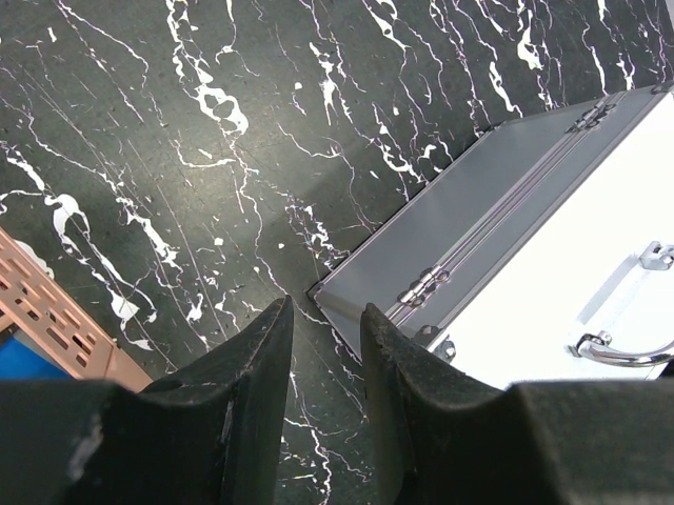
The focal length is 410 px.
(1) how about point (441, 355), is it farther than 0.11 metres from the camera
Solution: Yes.
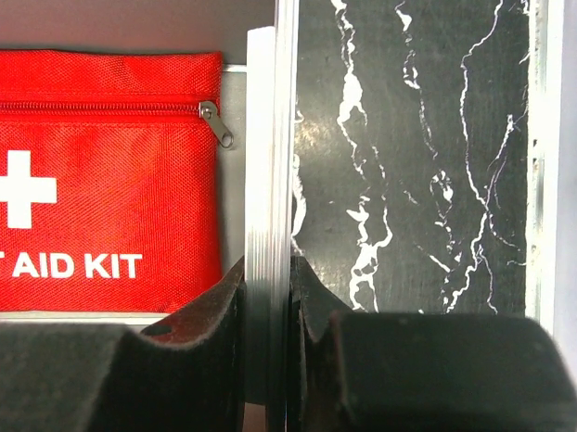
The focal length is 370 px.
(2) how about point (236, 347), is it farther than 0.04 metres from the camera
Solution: Yes.
